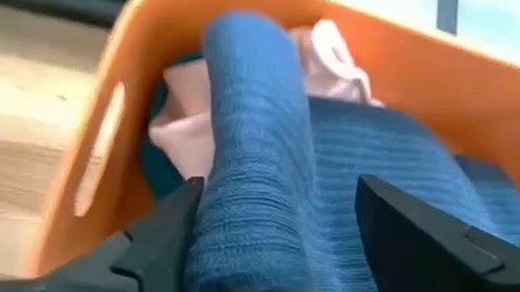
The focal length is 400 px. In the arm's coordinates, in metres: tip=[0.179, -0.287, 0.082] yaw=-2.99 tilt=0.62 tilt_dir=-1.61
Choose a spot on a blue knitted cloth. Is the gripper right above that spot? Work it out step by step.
Blue knitted cloth: at (261, 111)
Spot straight below the gripper: (288, 189)
Error right in the image ≈ -0.008 m
Error up in the image ≈ 0.019 m
Image right, in the arm's axes = (cos(yaw), sin(yaw)) = (cos(-2.99), sin(-2.99)) = (-0.989, -0.151)
Image up, in the arm's axes = (-sin(yaw), cos(yaw)) = (0.151, -0.989)
Move = error right × image right + error up × image up = -0.008 × (-0.989, -0.151) + 0.019 × (0.151, -0.989) = (0.011, -0.018) m
Goal = tip + move = (0.179, -0.287) + (0.011, -0.018) = (0.190, -0.305) m
Length of the move = √(0.011² + (-0.018)²) = 0.021 m
Lined up (within 0.02 m)? 0.021 ≥ 0.02, so no
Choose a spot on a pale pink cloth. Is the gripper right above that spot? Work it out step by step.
Pale pink cloth: at (334, 56)
Spot straight below the gripper: (288, 189)
Error right in the image ≈ 0.024 m
Error up in the image ≈ 0.050 m
Image right, in the arm's axes = (cos(yaw), sin(yaw)) = (cos(-2.99), sin(-2.99)) = (-0.989, -0.151)
Image up, in the arm's axes = (-sin(yaw), cos(yaw)) = (0.151, -0.989)
Move = error right × image right + error up × image up = 0.024 × (-0.989, -0.151) + 0.050 × (0.151, -0.989) = (-0.016, -0.053) m
Goal = tip + move = (0.179, -0.287) + (-0.016, -0.053) = (0.163, -0.340) m
Length of the move = √((-0.016)² + (-0.053)²) = 0.055 m
Lined up (within 0.02 m)? 0.055 ≥ 0.02, so no
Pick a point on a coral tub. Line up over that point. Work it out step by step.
Coral tub: at (100, 134)
Spot straight below the gripper: (288, 189)
Error right in the image ≈ -0.057 m
Error up in the image ≈ 0.019 m
Image right, in the arm's axes = (cos(yaw), sin(yaw)) = (cos(-2.99), sin(-2.99)) = (-0.989, -0.151)
Image up, in the arm's axes = (-sin(yaw), cos(yaw)) = (0.151, -0.989)
Move = error right × image right + error up × image up = -0.057 × (-0.989, -0.151) + 0.019 × (0.151, -0.989) = (0.059, -0.010) m
Goal = tip + move = (0.179, -0.287) + (0.059, -0.010) = (0.238, -0.297) m
Length of the move = √(0.059² + (-0.010)²) = 0.060 m
Lined up before the move (within 0.02 m)? 0.060 ≥ 0.02, so no
